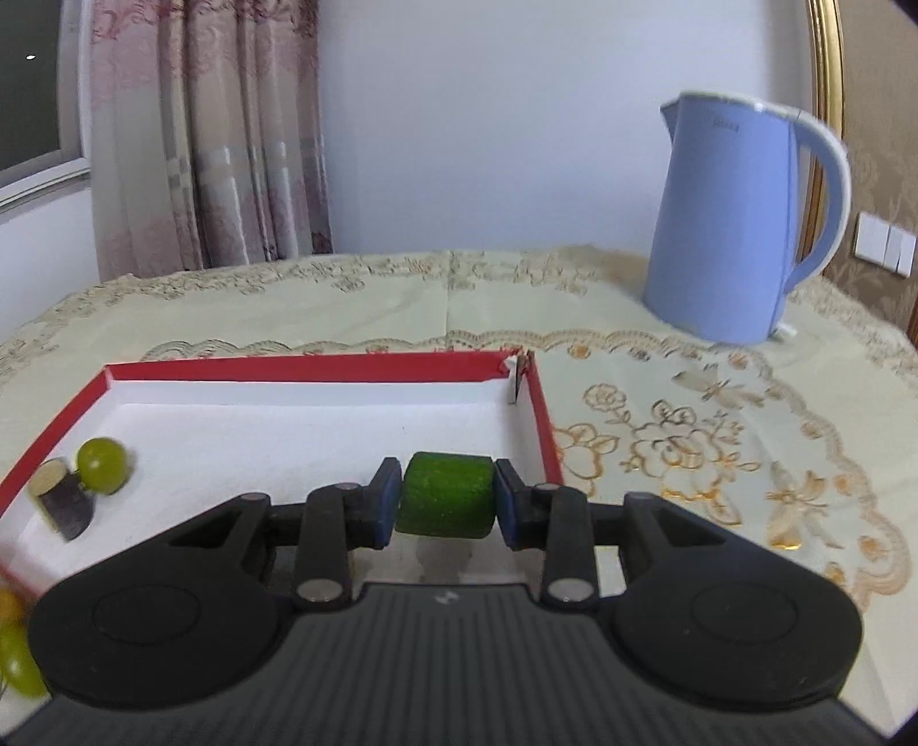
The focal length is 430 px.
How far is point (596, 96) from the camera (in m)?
0.773
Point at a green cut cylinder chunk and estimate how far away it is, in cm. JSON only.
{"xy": [447, 496], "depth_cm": 12.2}
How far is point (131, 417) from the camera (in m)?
0.255
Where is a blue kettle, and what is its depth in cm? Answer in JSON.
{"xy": [722, 273], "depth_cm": 32.0}
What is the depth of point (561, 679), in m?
0.039
